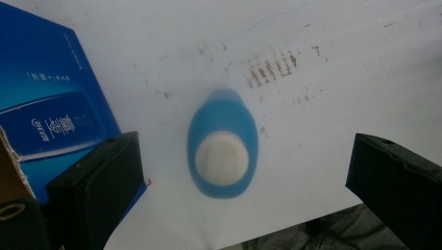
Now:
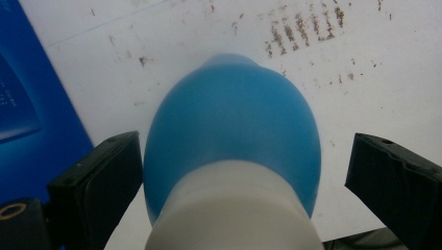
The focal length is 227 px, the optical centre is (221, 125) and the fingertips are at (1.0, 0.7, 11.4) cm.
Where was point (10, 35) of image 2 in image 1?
[87, 84]
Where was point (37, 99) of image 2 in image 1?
[101, 123]
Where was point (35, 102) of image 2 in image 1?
[101, 125]
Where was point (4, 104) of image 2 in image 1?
[88, 126]
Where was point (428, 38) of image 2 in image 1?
[353, 71]
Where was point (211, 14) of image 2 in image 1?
[210, 63]
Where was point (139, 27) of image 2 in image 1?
[164, 74]
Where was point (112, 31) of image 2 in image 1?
[146, 77]
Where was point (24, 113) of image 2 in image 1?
[97, 131]
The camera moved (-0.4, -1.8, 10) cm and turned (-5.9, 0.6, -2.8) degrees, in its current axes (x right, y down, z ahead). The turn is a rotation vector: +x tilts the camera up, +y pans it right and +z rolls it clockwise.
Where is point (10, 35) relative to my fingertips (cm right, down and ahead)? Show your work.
Same point in image 1: (87, 84)
Lens distortion: small
Corrected for the turn = (87, 84) rotated by (5.9, -0.6, 2.8) degrees = (83, 52)
Disparity in x = 83 − 10 = 73 px
Pixels from centre = 83 − 221 = -138 px
Depth = (focal length × move right − pixels from centre × move ahead) ÷ disparity = (227 × (-0.4) − (-138) × 10) ÷ 73 = (-90.8 − (-1380)) ÷ 73 = 1289.2 ÷ 73 = 17.7 cm
Right of the camera = (x − centre x) × depth ÷ focal length = (10 − 221) × 17.7 ÷ 227 = -16.5 cm
Down from the camera = (y − centre y) × depth ÷ focal length = (35 − 125) × 17.7 ÷ 227 = -7.0 cm
Offset = (right, down, depth) − fingertips = (-16.5, -7.0, 17.7) − (1.0, 0.7, 11.4) = (-17.5, -7.7, 6.3) cm
Is that point where the fingertips would close? no
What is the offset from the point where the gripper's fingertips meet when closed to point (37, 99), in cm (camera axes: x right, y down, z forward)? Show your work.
Same point in image 1: (101, 123)
Lens distortion: small
Corrected for the turn = (101, 123) rotated by (5.9, -0.6, 2.8) degrees = (98, 93)
Disparity in x = 98 − 37 = 61 px
Pixels from centre = 98 − 221 = -123 px
Depth = (focal length × move right − pixels from centre × move ahead) ÷ disparity = (227 × (-0.4) − (-123) × 10) ÷ 61 = (-90.8 − (-1230)) ÷ 61 = 1139.2 ÷ 61 = 18.7 cm
Right of the camera ≈ -15.4 cm
Down from the camera ≈ -2.2 cm
Offset = (right, down, depth) − fingertips = (-15.4, -2.2, 18.7) − (1.0, 0.7, 11.4) = (-16.4, -2.9, 7.3) cm
Is that point where the fingertips would close? no
